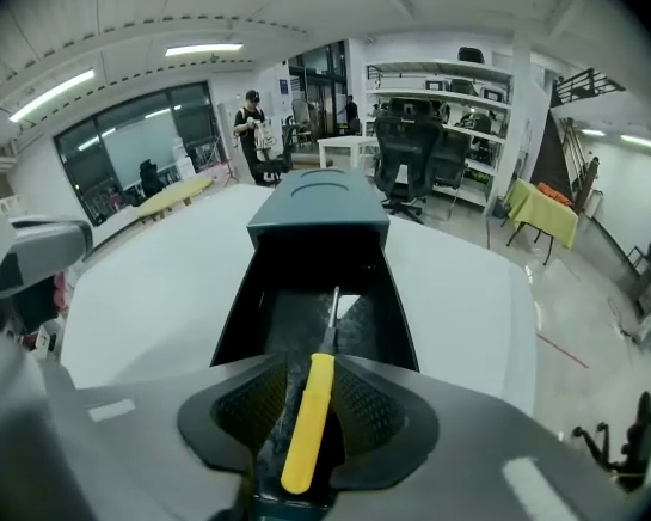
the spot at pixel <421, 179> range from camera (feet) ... 4.6
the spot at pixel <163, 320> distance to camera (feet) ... 0.6
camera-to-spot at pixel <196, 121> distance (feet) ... 10.0
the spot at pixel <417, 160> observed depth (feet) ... 4.3
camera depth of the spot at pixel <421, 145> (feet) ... 3.9
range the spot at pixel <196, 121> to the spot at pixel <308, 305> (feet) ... 17.4
